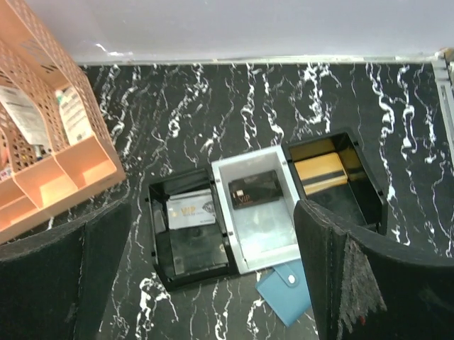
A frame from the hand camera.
Question: With x right, y up, z backward as the camera axes, give the position of the black VIP card relative to the gripper's fingertips in centimeters.
Answer: (6.4, -1.4, -36.6)

